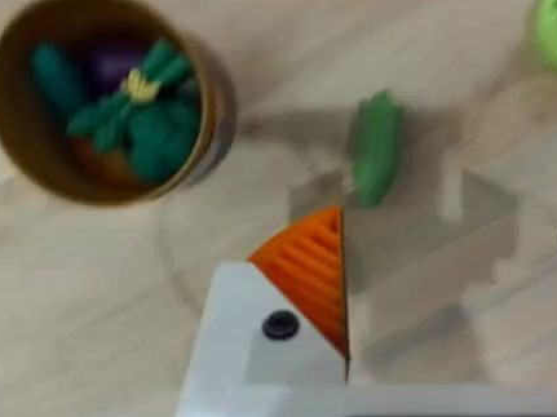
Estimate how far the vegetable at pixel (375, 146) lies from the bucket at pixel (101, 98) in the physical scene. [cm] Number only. 21.2
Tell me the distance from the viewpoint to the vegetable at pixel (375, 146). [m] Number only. 0.360
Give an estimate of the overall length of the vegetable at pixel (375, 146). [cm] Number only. 9.2
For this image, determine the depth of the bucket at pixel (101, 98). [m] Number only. 0.359
